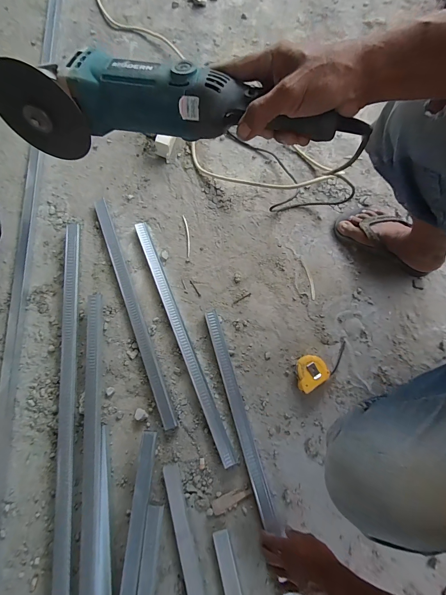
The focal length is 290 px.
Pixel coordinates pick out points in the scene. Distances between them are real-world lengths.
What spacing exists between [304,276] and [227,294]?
0.195 metres

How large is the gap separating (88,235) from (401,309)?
31.26 inches

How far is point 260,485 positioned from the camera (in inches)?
23.52

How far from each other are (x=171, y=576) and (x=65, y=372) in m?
0.472

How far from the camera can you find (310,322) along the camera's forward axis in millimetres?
676

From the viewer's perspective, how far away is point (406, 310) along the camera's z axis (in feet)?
2.198

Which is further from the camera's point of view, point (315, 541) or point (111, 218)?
point (111, 218)

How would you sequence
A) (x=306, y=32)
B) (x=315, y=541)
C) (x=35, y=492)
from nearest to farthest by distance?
(x=315, y=541)
(x=35, y=492)
(x=306, y=32)

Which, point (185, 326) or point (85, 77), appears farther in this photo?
point (185, 326)

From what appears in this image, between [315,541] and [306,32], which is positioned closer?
[315,541]

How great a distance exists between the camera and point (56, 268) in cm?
72.6

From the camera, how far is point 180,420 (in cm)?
63.2

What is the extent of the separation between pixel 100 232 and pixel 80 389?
390 mm

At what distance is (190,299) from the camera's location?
2.286 ft

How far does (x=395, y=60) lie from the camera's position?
234 mm

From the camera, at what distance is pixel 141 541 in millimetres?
561

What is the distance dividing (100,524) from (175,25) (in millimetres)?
1363

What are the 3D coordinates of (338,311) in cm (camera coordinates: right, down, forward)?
(27.2, 3.3, 67.5)

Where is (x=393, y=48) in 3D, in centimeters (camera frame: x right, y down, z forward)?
(13.8, -20.2, 23.0)

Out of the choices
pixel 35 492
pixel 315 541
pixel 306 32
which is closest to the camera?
pixel 315 541

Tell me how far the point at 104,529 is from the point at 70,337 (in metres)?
0.408

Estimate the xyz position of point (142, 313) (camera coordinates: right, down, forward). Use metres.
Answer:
(-0.195, 0.039, 0.686)

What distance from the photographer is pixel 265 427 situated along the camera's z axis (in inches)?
24.80
